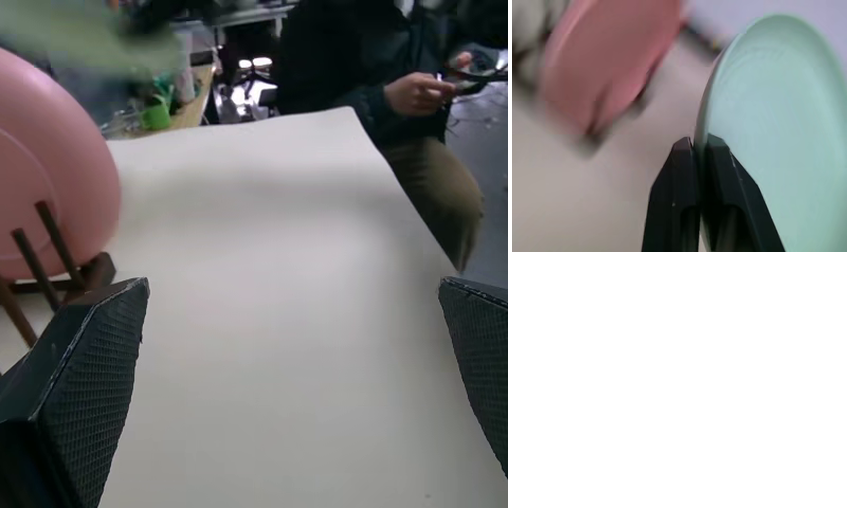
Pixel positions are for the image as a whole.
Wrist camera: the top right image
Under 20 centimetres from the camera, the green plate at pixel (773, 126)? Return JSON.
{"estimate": true}
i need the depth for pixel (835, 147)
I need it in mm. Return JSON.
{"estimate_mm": 178}
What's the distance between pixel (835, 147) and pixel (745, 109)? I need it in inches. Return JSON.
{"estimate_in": 4.5}
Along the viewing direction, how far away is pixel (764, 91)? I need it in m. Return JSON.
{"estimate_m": 0.137}
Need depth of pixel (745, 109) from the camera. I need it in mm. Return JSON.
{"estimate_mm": 126}
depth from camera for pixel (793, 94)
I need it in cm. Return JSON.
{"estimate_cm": 15.6}
